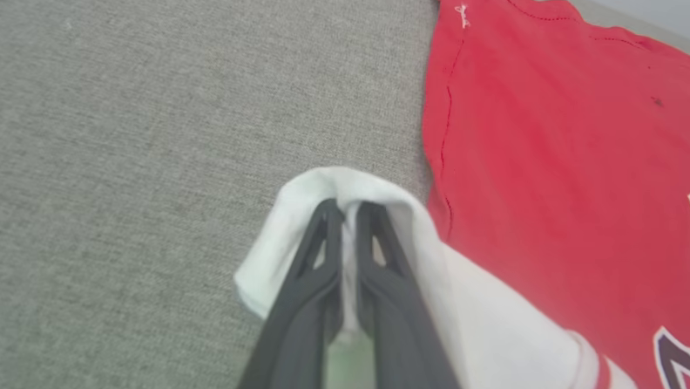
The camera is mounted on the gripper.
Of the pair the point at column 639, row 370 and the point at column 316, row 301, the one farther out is the point at column 639, row 370.
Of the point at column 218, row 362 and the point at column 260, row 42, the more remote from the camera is the point at column 260, row 42.
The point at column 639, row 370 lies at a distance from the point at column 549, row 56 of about 17.7 cm.
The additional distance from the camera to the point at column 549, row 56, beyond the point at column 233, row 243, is 10.2 cm.
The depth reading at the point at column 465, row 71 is 21.5 cm.
